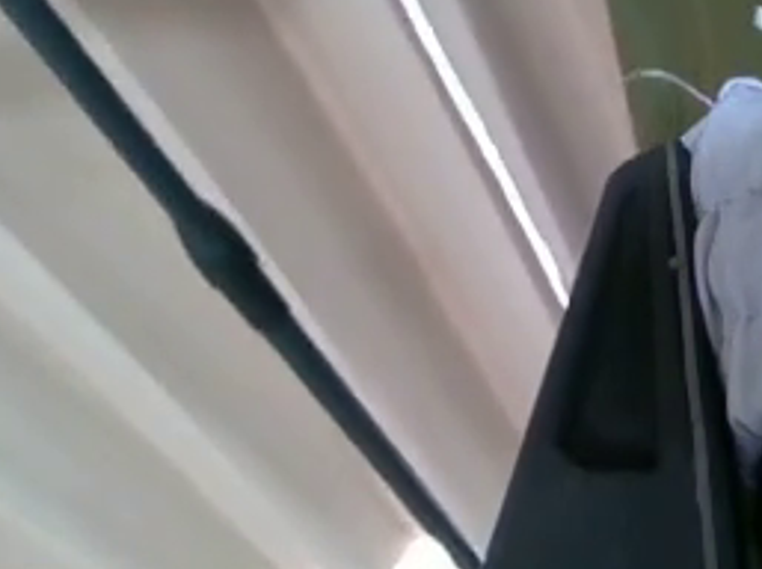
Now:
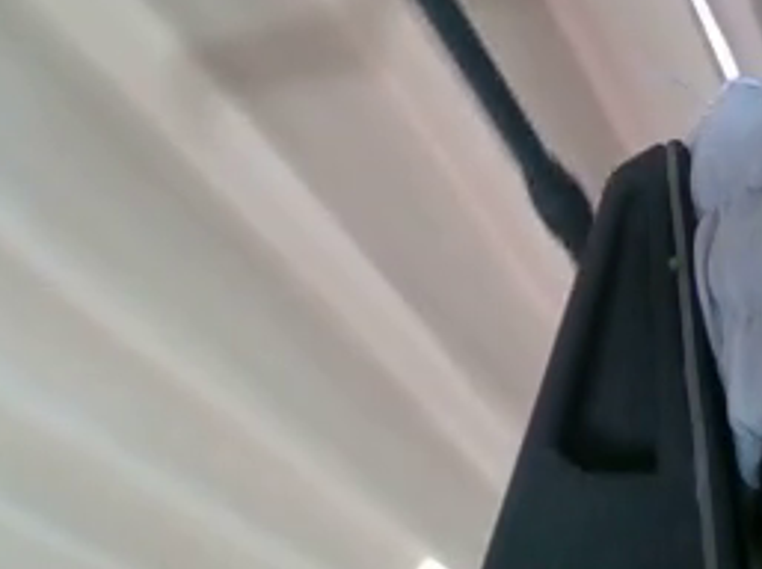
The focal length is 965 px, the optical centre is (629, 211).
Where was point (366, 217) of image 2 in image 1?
[81, 258]
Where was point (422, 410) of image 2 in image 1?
[165, 466]
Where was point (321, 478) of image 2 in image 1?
[54, 540]
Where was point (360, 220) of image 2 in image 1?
[74, 260]
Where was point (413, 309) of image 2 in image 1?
[144, 358]
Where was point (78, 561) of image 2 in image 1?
out of view
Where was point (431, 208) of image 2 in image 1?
[154, 250]
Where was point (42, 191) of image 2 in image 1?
out of view
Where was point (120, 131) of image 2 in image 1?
out of view
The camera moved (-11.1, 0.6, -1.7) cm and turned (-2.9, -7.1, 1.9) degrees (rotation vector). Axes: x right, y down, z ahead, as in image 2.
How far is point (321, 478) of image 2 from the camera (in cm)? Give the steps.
Match in image 1: (54, 540)
Lens distortion: too large to triangulate
Estimated depth ~ 109.3 cm
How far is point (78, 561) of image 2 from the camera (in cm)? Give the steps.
Match in image 1: out of view, so can't triangulate
Estimated depth ~ 115.1 cm
